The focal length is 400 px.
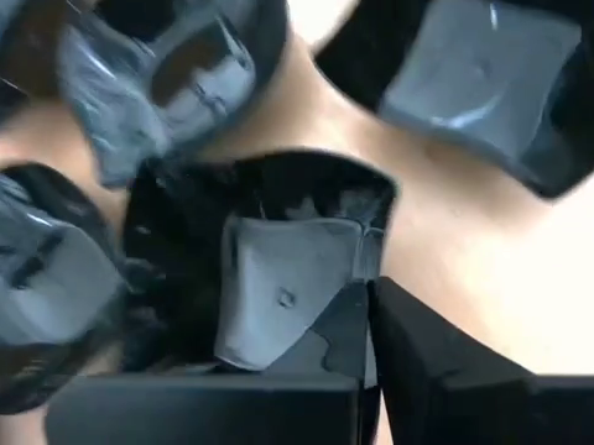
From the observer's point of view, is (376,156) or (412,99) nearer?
(412,99)

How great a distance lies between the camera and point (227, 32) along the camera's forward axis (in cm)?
13.7

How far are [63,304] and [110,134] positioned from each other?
2.42 inches

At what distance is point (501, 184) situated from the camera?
137 millimetres

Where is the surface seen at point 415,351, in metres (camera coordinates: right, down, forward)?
(0.020, 0.022, 0.065)

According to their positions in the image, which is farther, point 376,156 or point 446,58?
point 376,156

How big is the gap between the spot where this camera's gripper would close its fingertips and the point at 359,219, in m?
0.033

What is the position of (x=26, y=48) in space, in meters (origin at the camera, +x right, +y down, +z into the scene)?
(-0.116, -0.075, 0.179)

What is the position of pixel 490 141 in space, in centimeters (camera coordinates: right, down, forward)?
(5.9, -2.5, 11.8)

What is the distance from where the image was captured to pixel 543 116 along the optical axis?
0.376 feet

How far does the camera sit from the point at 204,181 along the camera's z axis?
5.71 inches

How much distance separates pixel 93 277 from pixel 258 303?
0.190 feet

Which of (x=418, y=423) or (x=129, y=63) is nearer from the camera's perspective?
(x=418, y=423)

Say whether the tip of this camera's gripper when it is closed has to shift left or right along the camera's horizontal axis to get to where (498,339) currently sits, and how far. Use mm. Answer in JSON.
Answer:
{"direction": "right", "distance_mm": 50}

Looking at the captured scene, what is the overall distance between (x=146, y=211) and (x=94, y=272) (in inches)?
1.08

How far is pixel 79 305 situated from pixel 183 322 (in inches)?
1.39

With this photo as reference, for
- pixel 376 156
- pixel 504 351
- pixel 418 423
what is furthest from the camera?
pixel 376 156

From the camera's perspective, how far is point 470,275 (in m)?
0.135

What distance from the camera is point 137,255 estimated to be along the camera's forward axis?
0.479 feet

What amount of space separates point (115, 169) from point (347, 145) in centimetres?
8.5

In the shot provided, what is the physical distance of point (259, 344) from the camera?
5.54 inches

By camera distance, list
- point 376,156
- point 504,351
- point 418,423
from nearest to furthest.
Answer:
point 418,423 < point 504,351 < point 376,156

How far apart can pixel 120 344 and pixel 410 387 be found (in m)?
0.110

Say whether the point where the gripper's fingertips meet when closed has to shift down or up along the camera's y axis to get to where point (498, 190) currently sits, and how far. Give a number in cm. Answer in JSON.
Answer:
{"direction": "up", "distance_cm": 3.0}

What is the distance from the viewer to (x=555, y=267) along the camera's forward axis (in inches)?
5.04

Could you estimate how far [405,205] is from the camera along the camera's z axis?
0.145 m

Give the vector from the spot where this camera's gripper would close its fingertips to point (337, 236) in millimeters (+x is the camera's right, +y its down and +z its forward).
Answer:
(-5, -14, 28)
